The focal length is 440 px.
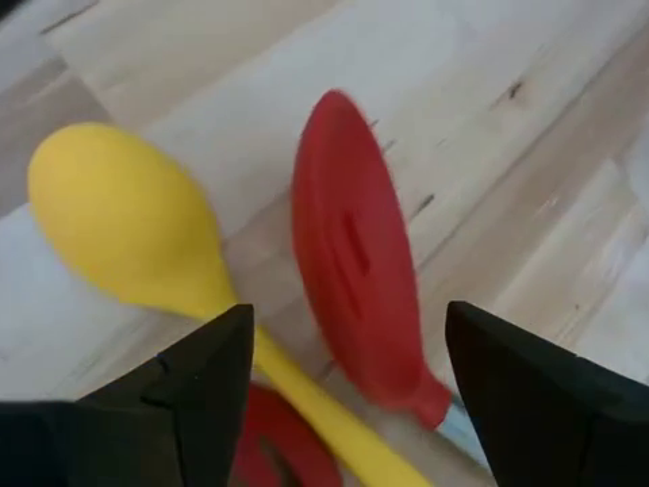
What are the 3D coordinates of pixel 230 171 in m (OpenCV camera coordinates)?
(-0.031, -0.024, 0.143)

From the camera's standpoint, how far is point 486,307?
0.18m

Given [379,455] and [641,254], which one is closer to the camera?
[379,455]

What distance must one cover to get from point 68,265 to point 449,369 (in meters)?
0.13

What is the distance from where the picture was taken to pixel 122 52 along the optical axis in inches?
5.28

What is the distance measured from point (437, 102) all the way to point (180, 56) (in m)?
0.10

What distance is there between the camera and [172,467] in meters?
0.06

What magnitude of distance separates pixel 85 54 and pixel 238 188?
6.0 centimetres

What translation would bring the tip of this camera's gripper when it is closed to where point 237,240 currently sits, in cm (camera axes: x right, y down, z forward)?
(-3.6, -2.1, 3.1)

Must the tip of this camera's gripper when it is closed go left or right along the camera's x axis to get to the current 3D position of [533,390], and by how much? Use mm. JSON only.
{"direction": "right", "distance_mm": 27}

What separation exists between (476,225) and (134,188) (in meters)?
0.13

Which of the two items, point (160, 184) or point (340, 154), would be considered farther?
point (160, 184)

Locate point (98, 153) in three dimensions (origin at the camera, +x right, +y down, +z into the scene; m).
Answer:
(-0.065, -0.026, 0.124)

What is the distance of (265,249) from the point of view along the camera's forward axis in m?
0.14

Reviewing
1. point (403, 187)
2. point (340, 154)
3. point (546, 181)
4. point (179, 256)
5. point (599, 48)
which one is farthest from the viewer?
point (599, 48)

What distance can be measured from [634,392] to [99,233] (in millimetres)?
124

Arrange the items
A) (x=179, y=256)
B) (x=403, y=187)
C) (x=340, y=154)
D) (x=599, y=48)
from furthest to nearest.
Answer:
(x=599, y=48) → (x=403, y=187) → (x=179, y=256) → (x=340, y=154)

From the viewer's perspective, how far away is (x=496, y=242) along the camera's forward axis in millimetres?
183

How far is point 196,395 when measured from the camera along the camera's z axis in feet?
0.22

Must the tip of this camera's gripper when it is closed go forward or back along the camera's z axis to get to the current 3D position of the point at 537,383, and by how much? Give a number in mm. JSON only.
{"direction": "back", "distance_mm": 38}

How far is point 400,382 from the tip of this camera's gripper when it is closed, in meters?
0.03

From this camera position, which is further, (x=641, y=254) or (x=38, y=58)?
(x=641, y=254)

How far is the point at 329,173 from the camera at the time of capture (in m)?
0.10

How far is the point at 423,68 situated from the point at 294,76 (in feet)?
0.19

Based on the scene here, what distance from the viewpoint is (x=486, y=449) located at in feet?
0.29

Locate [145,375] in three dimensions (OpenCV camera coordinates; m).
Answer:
(-0.028, 0.021, 0.067)

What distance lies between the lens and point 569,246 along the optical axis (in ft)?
0.66
